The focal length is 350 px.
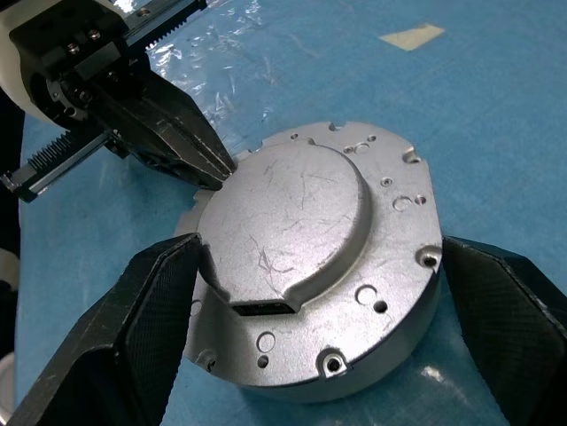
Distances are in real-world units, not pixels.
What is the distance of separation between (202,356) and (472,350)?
0.067 metres

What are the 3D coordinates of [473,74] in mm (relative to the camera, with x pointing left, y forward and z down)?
(-94, 169, -68)

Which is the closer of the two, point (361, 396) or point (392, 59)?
point (361, 396)

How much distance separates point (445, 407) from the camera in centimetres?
10.1

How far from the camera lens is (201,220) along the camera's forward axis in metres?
0.114

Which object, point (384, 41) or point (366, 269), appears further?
point (384, 41)

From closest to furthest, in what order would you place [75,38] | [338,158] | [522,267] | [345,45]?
1. [522,267]
2. [338,158]
3. [75,38]
4. [345,45]

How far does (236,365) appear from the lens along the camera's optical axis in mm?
85

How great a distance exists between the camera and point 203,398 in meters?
0.128

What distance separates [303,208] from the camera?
0.098m

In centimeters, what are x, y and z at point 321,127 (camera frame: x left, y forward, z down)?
(-1.4, 12.4, -3.1)

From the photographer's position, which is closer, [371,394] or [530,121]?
[371,394]

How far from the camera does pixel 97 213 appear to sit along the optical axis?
213mm

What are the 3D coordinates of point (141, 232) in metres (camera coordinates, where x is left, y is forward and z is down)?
(0.075, 0.189, 0.010)

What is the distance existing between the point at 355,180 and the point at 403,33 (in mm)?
156

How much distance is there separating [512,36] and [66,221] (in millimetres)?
273

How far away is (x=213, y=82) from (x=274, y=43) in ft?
0.171

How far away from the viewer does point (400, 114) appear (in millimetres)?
171

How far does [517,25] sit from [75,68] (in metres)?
0.207

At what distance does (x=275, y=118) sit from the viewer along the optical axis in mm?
203

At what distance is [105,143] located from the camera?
160 millimetres

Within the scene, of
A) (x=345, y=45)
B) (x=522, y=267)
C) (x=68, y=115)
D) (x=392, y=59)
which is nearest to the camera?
(x=522, y=267)

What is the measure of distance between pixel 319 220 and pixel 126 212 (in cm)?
14.9
